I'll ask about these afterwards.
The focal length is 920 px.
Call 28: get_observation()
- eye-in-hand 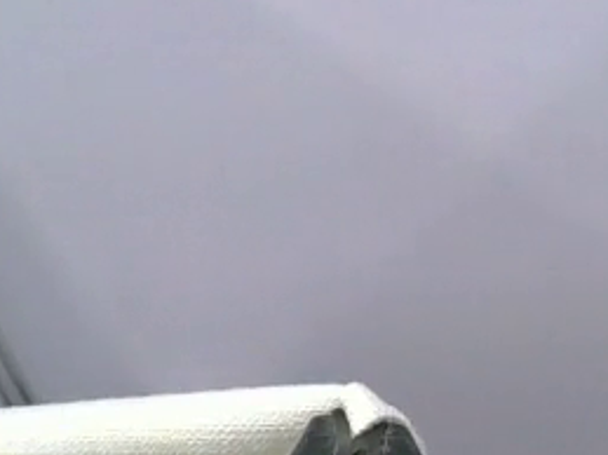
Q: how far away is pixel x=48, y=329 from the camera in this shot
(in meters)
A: 1.057
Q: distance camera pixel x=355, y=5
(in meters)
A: 0.690
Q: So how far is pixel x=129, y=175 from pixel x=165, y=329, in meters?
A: 0.181
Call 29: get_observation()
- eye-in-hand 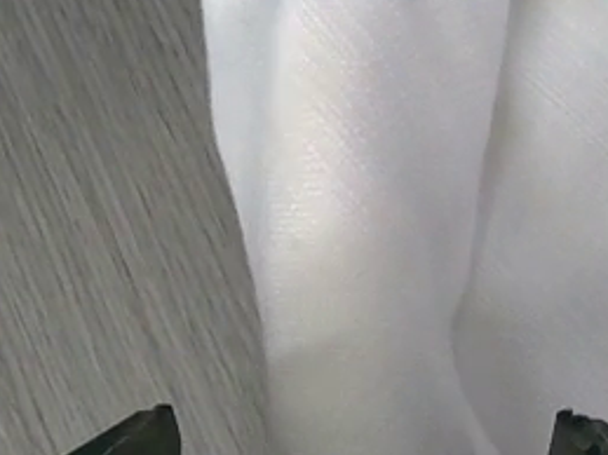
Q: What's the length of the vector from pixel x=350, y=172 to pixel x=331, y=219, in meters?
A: 0.008
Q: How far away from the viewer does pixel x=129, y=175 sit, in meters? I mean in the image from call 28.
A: 0.878
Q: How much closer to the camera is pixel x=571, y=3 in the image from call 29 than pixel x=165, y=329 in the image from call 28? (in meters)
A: 0.807
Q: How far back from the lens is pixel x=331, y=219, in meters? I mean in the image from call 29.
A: 0.157
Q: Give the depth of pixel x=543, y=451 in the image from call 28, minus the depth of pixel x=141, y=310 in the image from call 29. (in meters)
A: 0.638
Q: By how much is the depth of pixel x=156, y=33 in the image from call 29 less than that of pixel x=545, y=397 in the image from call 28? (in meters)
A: 0.604
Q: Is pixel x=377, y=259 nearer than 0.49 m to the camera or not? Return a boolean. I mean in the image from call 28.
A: False
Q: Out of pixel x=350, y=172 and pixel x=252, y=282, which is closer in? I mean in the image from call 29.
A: pixel x=350, y=172
